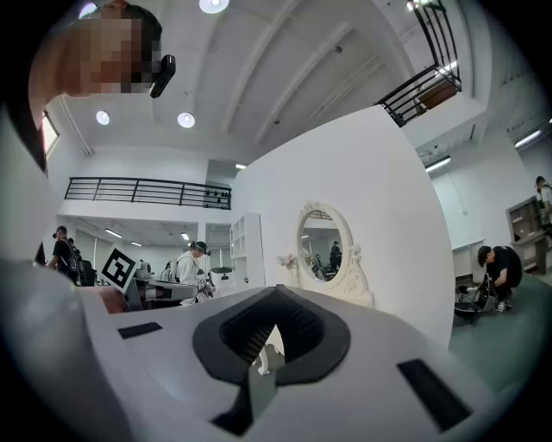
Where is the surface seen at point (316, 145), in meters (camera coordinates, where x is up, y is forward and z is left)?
(0.712, 1.072, -0.367)

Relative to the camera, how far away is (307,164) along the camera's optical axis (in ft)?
3.852

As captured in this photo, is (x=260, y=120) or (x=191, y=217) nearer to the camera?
(x=191, y=217)

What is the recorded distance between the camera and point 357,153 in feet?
2.465

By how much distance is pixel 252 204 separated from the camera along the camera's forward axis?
2.339 meters

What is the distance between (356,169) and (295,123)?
486.5 cm

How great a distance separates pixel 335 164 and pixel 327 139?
0.271 meters

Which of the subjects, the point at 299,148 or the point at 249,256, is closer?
the point at 299,148

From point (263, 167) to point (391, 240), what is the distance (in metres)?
1.953

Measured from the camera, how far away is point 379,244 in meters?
0.634

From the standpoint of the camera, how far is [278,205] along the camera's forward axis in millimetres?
1577

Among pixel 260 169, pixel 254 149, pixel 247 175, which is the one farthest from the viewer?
pixel 254 149

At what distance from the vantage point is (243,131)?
4433 millimetres

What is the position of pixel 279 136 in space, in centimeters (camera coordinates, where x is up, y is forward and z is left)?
(350.0, 475.3, -11.6)

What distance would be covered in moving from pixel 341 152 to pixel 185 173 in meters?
4.746

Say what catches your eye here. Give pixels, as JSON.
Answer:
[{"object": "mirror", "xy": [323, 246]}]

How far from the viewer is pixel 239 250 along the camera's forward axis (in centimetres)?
202.0

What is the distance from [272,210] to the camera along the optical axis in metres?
1.684
